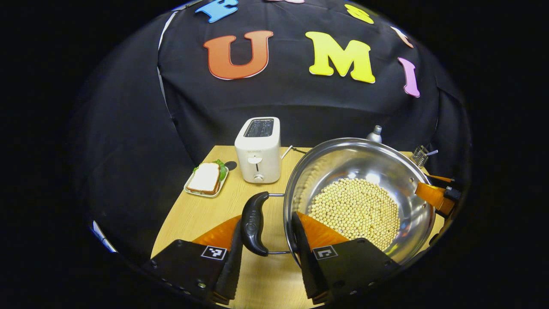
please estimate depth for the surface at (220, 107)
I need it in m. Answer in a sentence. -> The distance from the camera to the surface at (220, 107) comes out to 0.559 m.
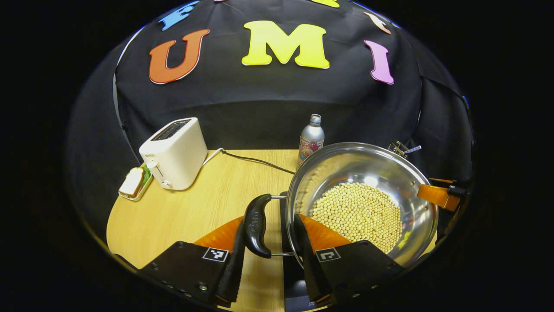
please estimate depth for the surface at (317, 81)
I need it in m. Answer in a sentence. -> The distance from the camera to the surface at (317, 81) comes out to 0.461 m.
